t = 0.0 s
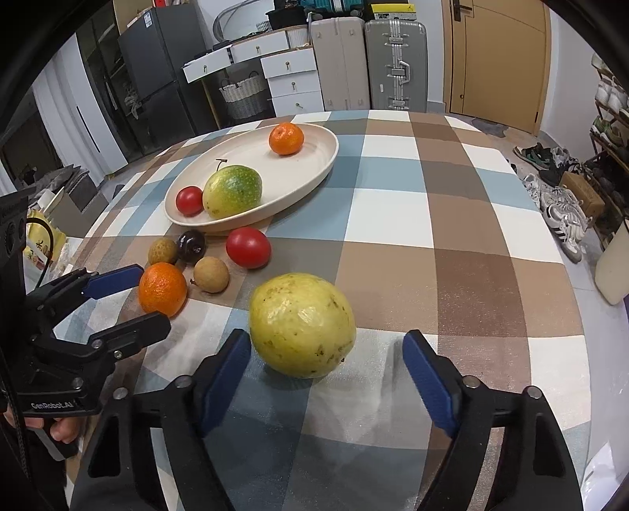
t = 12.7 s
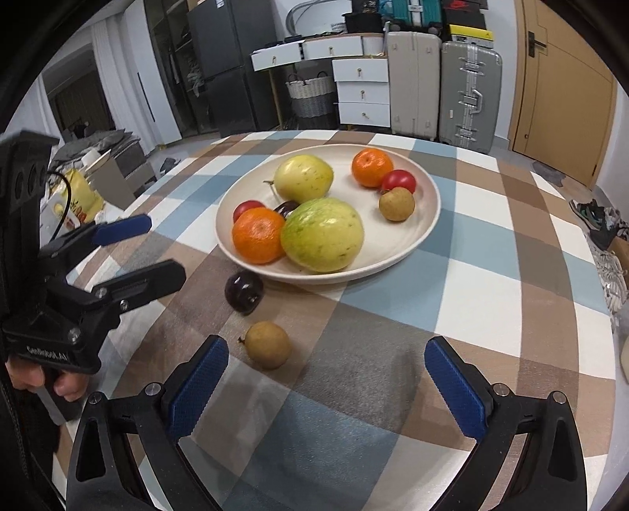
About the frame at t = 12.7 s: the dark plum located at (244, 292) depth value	6.6 inches.
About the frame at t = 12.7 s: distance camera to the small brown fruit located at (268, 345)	5.4 inches.
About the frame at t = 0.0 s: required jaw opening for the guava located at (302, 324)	2.0 inches.
